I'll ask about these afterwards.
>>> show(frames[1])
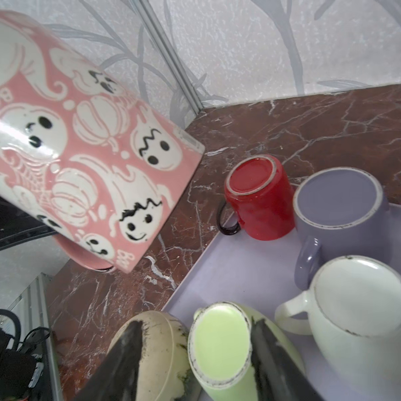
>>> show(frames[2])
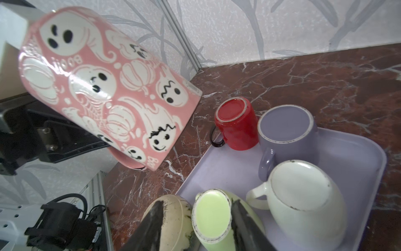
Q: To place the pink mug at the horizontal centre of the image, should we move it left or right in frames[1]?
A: right
